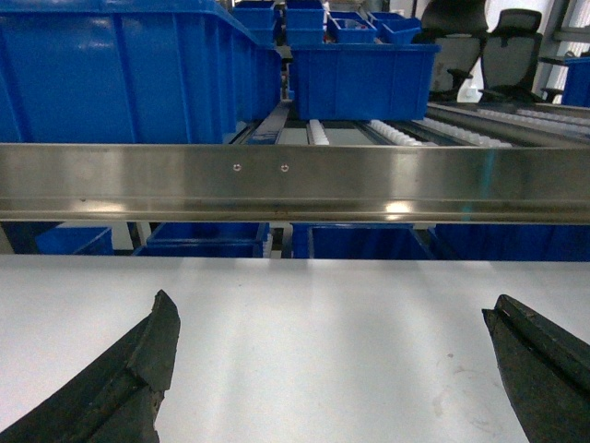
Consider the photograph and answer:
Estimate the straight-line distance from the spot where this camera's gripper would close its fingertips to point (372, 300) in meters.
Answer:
0.394

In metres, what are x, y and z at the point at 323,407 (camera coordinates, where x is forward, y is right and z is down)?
(0.349, 0.019, 0.167)

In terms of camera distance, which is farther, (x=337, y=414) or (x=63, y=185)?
(x=63, y=185)

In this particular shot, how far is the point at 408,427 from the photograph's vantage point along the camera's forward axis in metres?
0.333

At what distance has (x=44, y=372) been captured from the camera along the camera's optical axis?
38.1cm

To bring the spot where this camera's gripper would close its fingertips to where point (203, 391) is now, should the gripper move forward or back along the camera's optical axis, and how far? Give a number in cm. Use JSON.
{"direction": "forward", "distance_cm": 26.1}

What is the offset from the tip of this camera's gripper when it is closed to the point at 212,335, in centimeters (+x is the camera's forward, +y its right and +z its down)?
(32.5, -11.2, 9.8)

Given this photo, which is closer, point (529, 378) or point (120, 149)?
point (529, 378)

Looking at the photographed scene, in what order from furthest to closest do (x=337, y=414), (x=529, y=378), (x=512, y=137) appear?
(x=512, y=137)
(x=337, y=414)
(x=529, y=378)

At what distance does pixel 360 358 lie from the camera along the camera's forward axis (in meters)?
0.399

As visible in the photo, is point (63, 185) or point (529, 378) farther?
point (63, 185)

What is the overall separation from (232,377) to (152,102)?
0.318 m

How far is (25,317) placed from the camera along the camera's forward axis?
452mm

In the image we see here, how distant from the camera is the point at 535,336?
8.2cm

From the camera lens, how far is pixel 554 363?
0.249ft

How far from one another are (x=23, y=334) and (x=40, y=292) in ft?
0.267

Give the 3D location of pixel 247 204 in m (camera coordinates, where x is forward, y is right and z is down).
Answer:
(0.463, -0.069, -0.032)

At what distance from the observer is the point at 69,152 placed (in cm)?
42.6

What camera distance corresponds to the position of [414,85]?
90.3 cm

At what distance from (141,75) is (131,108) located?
0.040m

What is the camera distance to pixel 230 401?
35.3cm

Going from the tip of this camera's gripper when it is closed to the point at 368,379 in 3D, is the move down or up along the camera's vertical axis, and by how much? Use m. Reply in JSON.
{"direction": "down", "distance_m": 0.129}

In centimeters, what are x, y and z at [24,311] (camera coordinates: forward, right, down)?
(46.0, -34.6, 10.1)

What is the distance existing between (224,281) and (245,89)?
0.371m

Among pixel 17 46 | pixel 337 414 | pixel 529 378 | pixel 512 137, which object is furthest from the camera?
pixel 512 137

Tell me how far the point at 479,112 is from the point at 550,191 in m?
0.979

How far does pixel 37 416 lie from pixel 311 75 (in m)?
0.913
